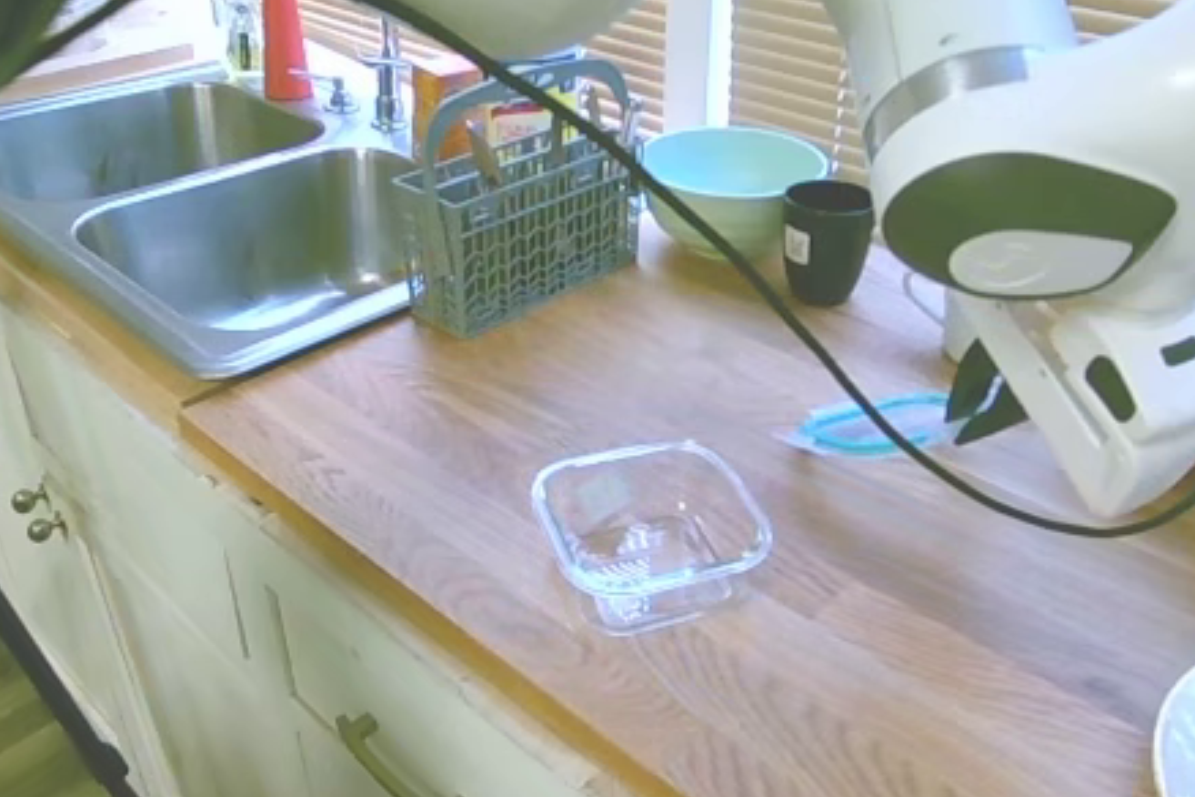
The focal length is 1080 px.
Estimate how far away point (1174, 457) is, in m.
0.503
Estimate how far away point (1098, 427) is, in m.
0.534
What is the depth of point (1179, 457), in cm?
50.5
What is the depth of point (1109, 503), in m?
0.539
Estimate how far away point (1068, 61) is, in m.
0.396
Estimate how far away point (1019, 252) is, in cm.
41.5
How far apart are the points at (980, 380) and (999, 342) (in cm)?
4.9
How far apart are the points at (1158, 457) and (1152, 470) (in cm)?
0.8
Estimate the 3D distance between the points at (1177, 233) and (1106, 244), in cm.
4.4
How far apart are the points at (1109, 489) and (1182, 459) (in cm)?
4.1
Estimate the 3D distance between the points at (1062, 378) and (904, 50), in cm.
21.1
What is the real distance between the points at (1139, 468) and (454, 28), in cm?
38.2
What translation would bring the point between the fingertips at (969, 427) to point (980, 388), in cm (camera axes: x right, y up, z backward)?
-0.9, 2.6, 4.5
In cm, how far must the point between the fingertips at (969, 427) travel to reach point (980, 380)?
5.8
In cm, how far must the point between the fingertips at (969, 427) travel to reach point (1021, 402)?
8.3
